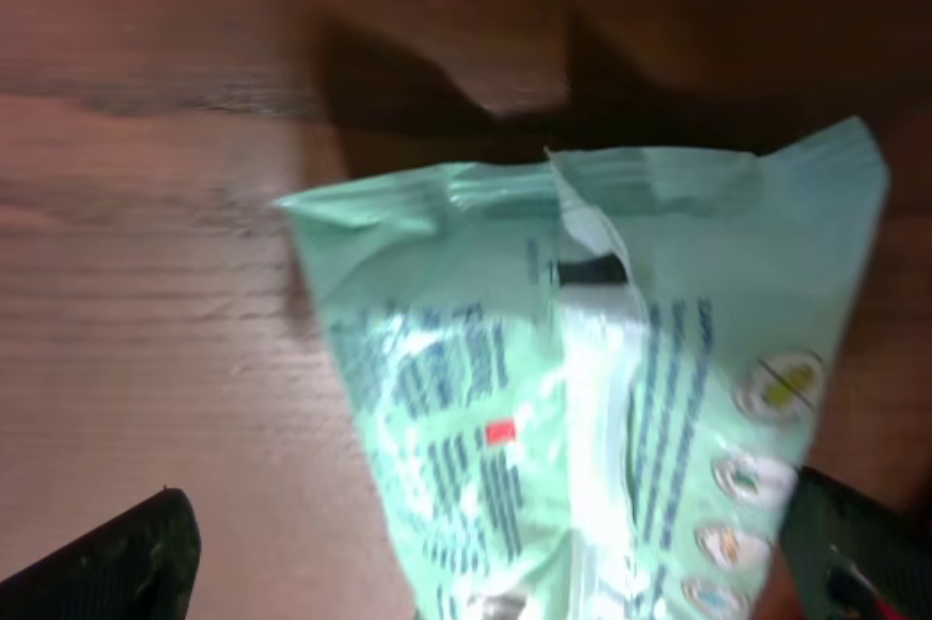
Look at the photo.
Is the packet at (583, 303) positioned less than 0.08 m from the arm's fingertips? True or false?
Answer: true
